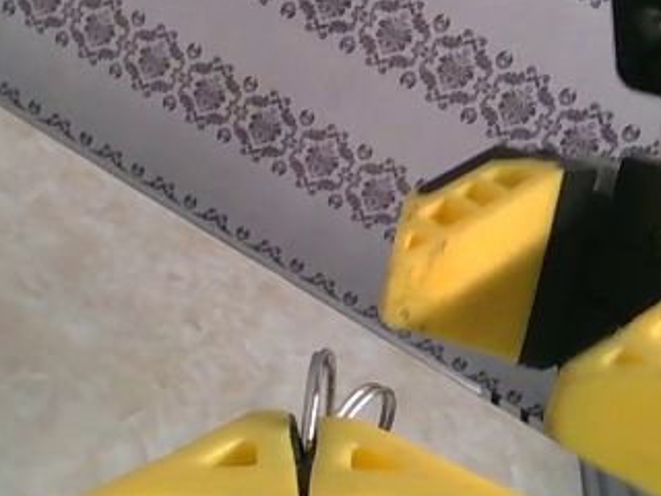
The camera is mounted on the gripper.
The distance from the camera to point <445, 125> exceeds that to point <593, 160> by 46.2 cm.
Point <645, 337> and point <379, 480> differ in depth, and the closer of them is point <379, 480>.
Straight-line distance, point <379, 480> to point <593, 160>: 17.9 cm.
The depth at point <7, 335> is 48.8 cm.
The estimated depth of point <593, 428> from the camera is 15.8 cm.
